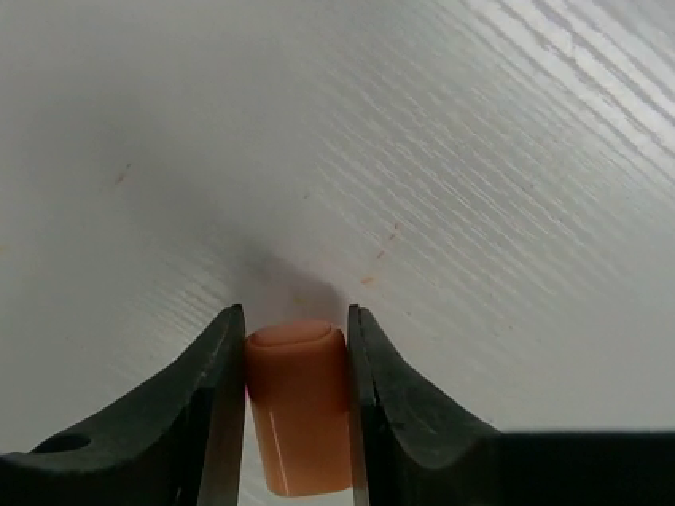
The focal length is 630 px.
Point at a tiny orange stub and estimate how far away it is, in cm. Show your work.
Location: (295, 358)
Endpoints: (294, 322), (302, 495)
Size in the image = sqrt((302 - 294)^2 + (495 - 322)^2) = 173 px
Physical size ≈ 4.0 cm
Distance from the camera = focal length * physical size / size in the image = 630 * 4.0 / 173 = 14.6 cm
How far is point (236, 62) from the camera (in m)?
0.142
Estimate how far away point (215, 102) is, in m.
0.145
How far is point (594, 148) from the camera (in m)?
0.148
